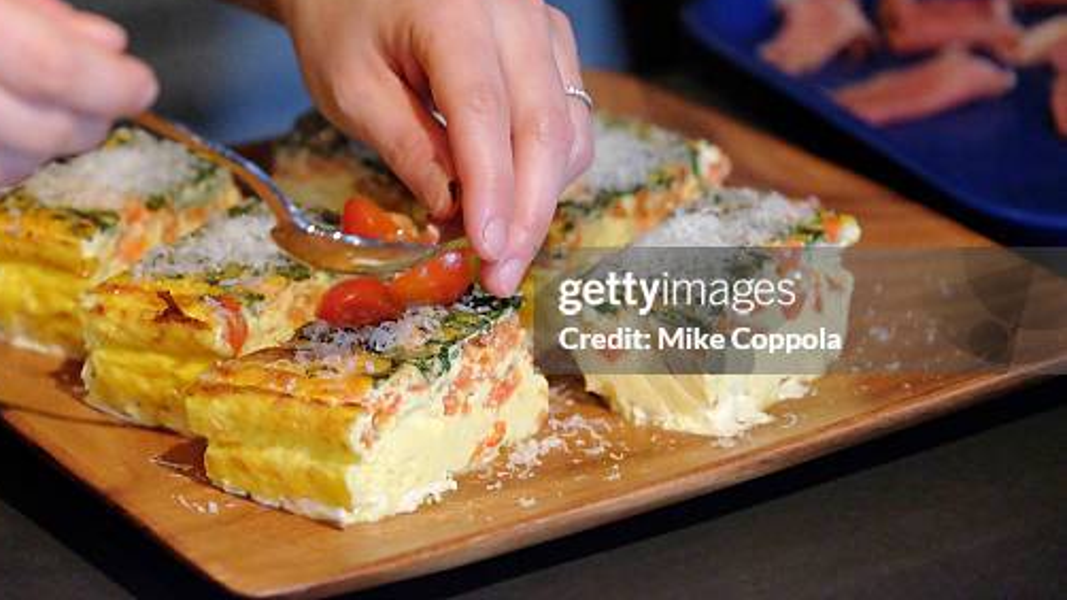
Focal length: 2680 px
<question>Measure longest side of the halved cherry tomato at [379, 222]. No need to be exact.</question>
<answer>It comes to about 0.03 m.</answer>
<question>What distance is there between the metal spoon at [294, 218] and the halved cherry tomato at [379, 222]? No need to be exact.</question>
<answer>The distance is about 0.03 m.</answer>
